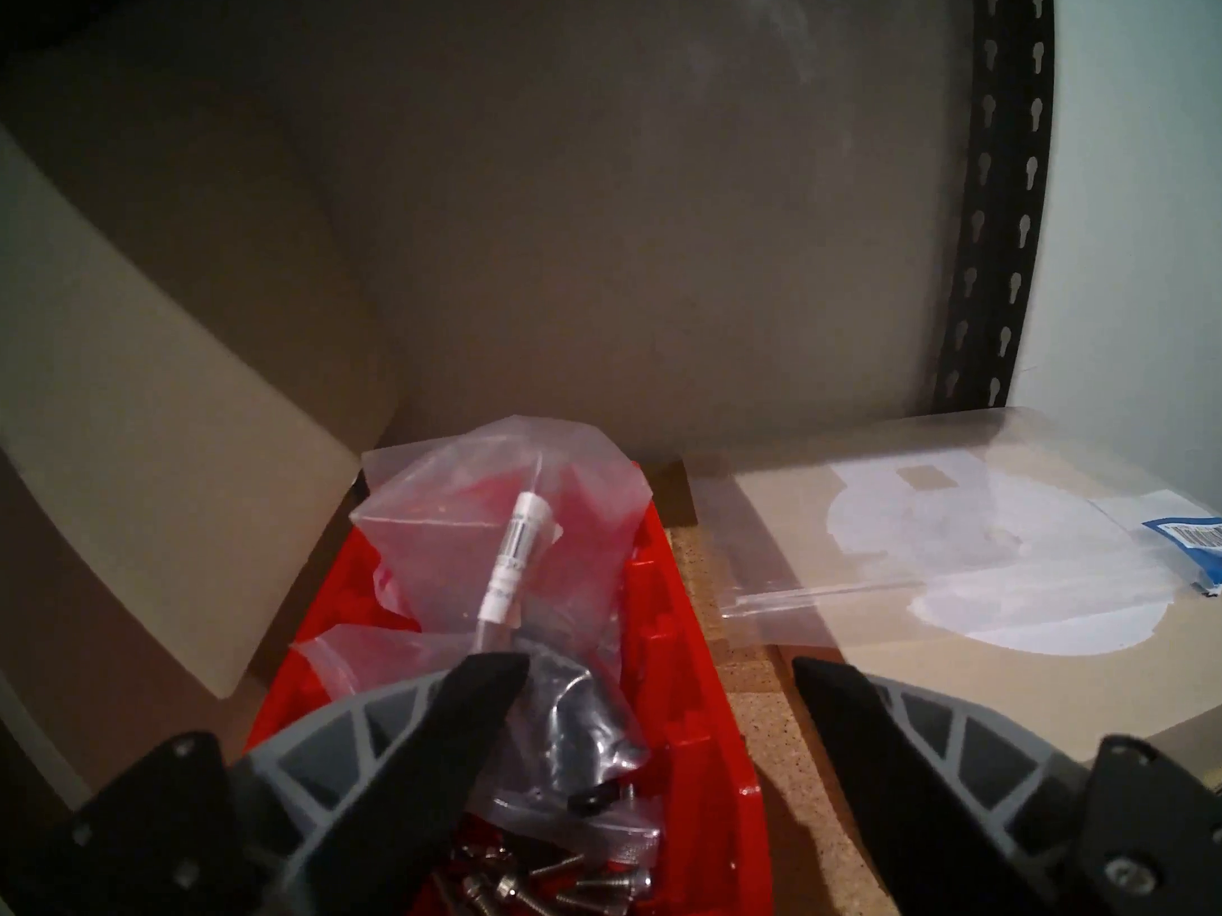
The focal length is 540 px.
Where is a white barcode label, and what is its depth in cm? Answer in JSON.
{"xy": [532, 515], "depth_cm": 13.5}
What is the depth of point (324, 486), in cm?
17.5
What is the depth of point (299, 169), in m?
0.245
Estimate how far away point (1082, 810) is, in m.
0.061
